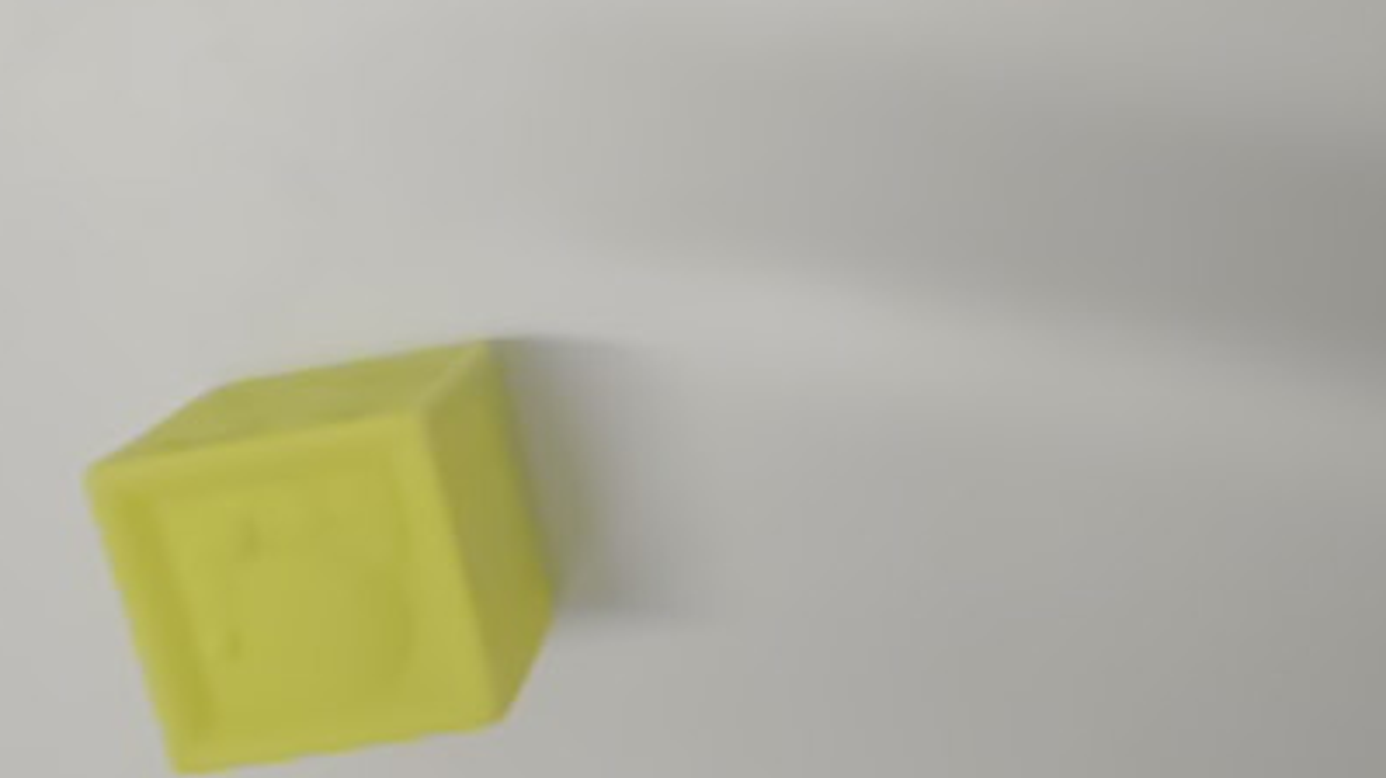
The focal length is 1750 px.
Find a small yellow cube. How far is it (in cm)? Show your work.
Location: (317, 529)
Edge pixels: (126, 601), (531, 519)
Size in the image = sqrt((531 - 126)^2 + (601 - 519)^2) = 413 px
Real size ≈ 6.9 cm
Distance from the camera = focal length * real size / size in the image = 1750 * 6.9 / 413 = 29.2 cm
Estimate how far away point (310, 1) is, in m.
0.309
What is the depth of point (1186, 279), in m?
0.324
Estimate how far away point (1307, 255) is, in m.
0.323
